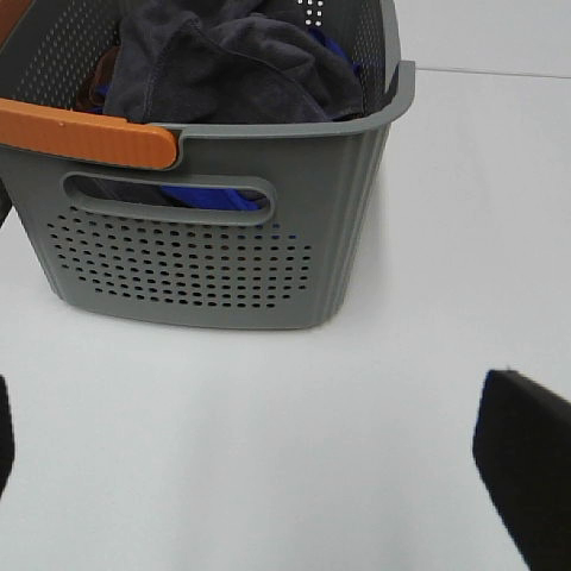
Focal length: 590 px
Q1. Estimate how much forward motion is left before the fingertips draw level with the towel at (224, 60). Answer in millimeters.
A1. Approx. 362 millimeters

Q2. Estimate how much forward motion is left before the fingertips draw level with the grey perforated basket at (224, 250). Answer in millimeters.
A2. Approx. 241 millimeters

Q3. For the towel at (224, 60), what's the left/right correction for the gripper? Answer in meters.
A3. 0.010 meters to the left

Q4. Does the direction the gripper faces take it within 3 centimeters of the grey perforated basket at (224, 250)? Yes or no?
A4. No

